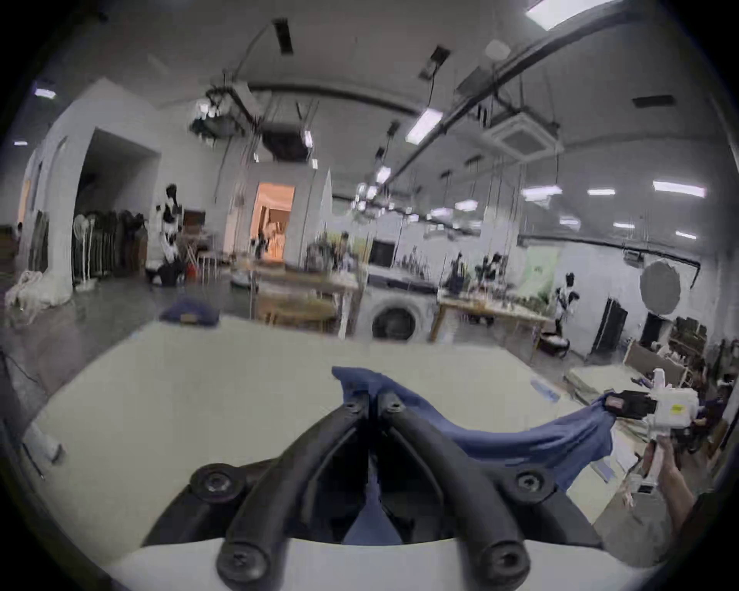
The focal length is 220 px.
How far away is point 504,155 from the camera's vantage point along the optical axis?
5505 mm

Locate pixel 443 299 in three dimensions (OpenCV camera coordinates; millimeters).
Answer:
(640, 29, 1849)

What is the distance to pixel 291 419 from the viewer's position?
0.498 meters

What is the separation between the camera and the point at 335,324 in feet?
6.115

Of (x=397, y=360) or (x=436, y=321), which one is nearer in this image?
(x=397, y=360)

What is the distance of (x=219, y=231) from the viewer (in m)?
4.824

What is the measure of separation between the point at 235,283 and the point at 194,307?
3143mm

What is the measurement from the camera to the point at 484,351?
1254mm

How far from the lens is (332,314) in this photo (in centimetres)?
186.3

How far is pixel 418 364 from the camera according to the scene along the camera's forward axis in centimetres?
98.0

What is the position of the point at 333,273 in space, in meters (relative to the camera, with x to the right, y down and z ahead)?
(-0.323, -0.197, 1.898)

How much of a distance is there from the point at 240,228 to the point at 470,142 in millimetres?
7723

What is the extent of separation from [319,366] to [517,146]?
164.14 inches

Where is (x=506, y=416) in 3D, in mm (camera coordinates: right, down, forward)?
(510, 452, 636)

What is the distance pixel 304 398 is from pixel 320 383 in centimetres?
10.5

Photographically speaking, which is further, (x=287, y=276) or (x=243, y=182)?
(x=243, y=182)

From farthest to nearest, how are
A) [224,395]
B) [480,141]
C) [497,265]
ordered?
[480,141]
[497,265]
[224,395]

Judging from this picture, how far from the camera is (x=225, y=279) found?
3.730 metres

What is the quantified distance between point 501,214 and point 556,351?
190.48 inches

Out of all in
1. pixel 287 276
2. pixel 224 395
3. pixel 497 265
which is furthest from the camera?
pixel 497 265

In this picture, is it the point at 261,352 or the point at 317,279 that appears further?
the point at 317,279

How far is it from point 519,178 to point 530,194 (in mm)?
2281

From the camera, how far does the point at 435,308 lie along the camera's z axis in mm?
1719
